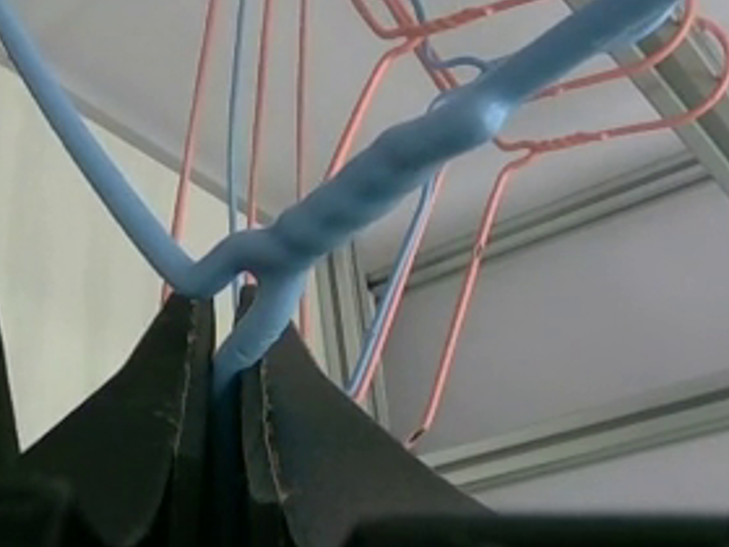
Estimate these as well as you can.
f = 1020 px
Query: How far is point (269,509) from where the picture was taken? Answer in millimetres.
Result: Around 73mm.
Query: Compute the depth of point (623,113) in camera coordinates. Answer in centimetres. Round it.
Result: Looks like 100cm.
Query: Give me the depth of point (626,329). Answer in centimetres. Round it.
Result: That's 108cm.
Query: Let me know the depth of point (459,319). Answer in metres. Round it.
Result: Its depth is about 1.16m.
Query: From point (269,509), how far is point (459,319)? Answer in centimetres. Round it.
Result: The distance is about 109cm.
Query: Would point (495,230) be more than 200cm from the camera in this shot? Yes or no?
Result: No.
